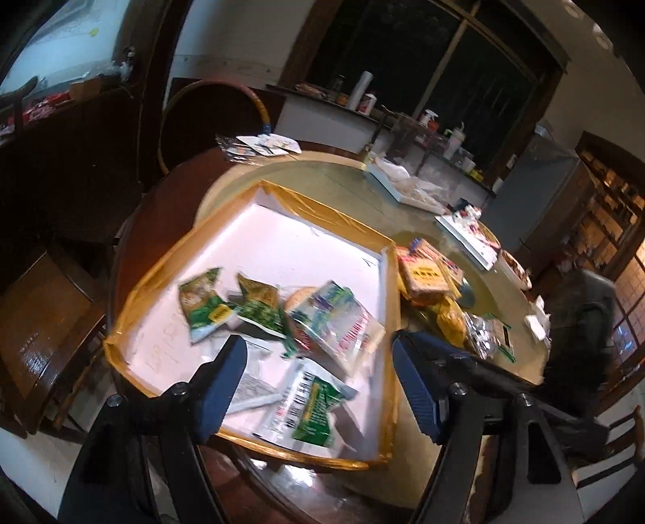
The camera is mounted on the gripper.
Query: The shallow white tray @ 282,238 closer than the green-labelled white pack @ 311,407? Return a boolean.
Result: False
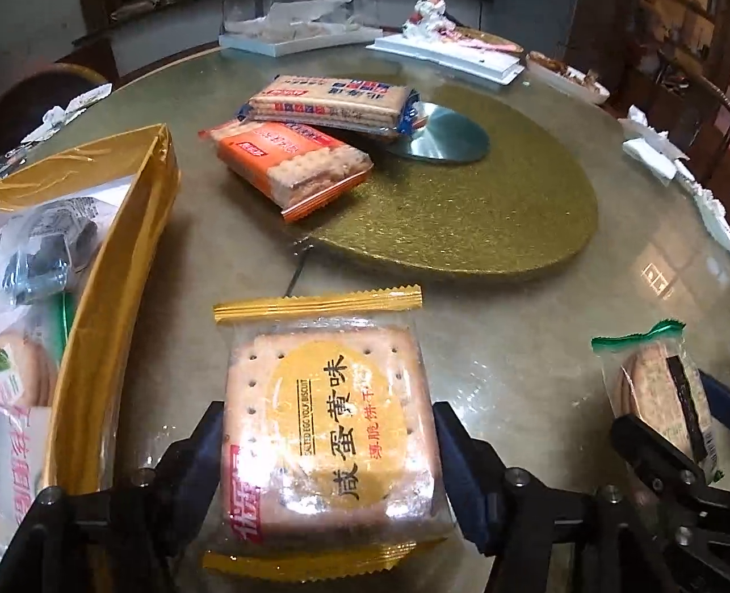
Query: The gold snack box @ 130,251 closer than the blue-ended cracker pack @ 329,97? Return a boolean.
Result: True
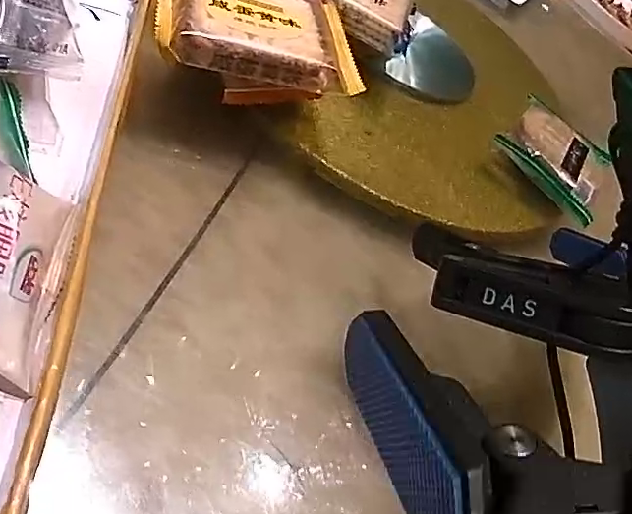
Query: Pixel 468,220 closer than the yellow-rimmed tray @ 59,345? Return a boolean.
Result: False
